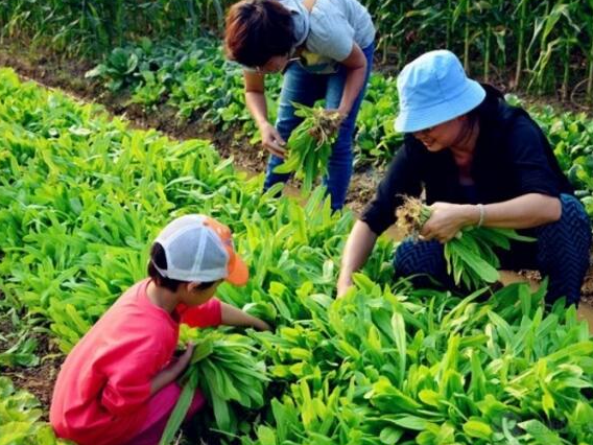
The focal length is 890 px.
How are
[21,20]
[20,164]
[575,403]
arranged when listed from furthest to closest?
[21,20], [20,164], [575,403]

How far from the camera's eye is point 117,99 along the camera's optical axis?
26.2ft

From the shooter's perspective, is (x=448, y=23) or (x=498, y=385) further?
(x=448, y=23)

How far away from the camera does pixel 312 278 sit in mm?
3524

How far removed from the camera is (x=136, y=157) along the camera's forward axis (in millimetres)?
4804

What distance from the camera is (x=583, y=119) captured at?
5.58 m

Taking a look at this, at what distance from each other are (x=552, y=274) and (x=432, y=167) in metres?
0.63

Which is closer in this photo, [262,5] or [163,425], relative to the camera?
[163,425]

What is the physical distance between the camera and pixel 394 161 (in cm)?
337

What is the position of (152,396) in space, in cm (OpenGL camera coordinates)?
(-47, -56, -290)

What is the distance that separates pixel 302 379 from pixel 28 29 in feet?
26.4

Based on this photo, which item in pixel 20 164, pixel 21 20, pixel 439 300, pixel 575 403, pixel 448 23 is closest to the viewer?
pixel 575 403

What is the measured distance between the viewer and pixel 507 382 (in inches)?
105

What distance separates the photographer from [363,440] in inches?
102

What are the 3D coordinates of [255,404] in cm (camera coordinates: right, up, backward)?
(-14, -61, -301)

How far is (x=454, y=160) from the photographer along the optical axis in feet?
10.8

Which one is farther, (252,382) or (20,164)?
(20,164)

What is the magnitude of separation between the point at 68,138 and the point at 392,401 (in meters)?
3.00

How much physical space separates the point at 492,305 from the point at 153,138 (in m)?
2.75

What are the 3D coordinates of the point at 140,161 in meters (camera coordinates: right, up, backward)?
(-0.83, 0.33, -4.78)

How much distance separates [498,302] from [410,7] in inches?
187

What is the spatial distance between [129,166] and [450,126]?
2140 mm

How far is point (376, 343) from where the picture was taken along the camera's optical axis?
9.64 ft
